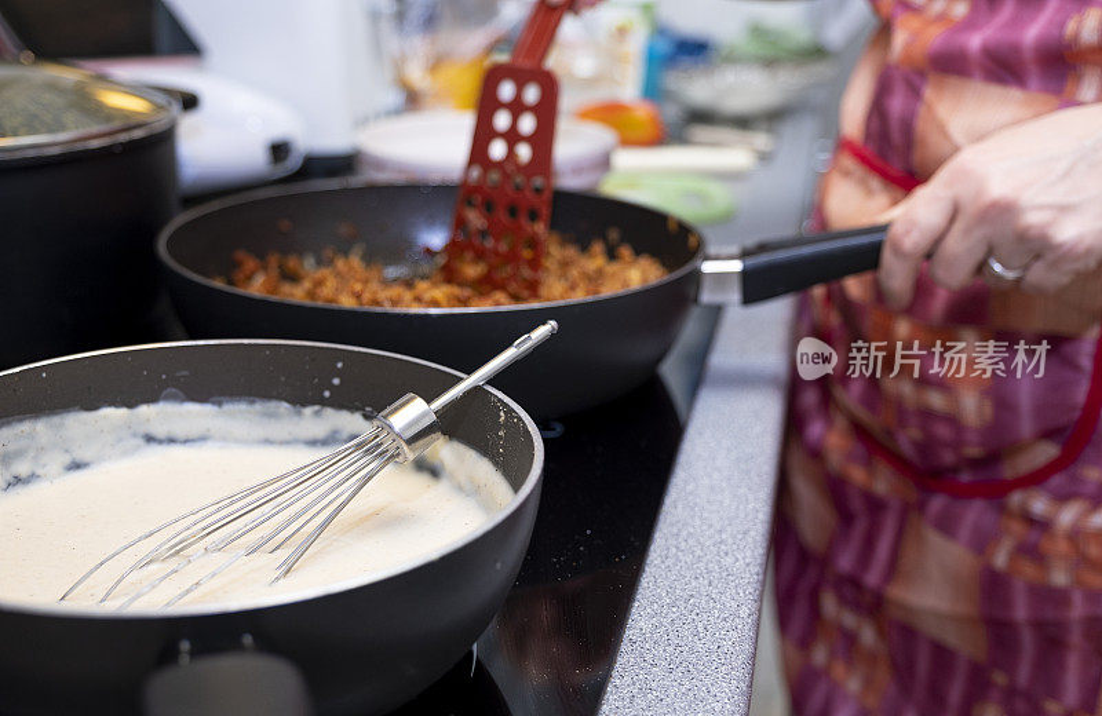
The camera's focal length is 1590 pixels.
(1) Give me the range from the camera to the metal whisk seen at <299, 490>. Answer in a sentence.
Solution: That's 64.4cm.
